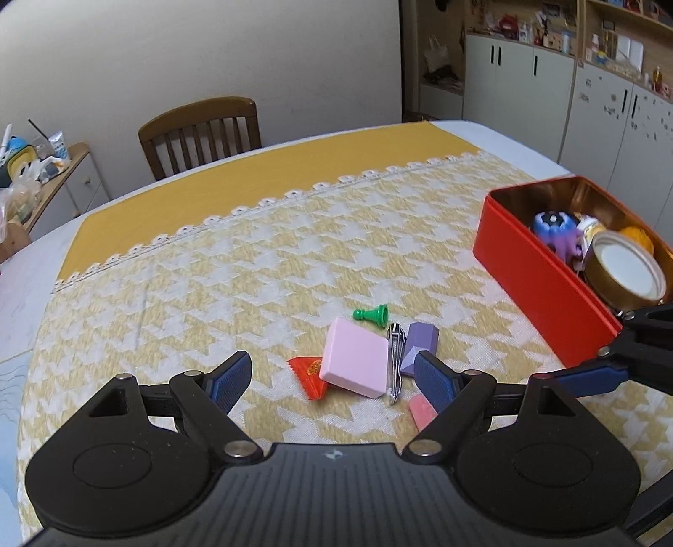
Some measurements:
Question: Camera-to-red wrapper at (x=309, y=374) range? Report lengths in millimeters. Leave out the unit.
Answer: 184

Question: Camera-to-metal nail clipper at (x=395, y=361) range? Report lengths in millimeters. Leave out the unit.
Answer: 197

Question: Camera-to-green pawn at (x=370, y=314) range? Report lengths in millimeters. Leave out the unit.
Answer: 229

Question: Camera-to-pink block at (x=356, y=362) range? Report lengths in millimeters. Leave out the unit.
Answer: 188

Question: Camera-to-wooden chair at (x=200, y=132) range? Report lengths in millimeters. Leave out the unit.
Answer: 948

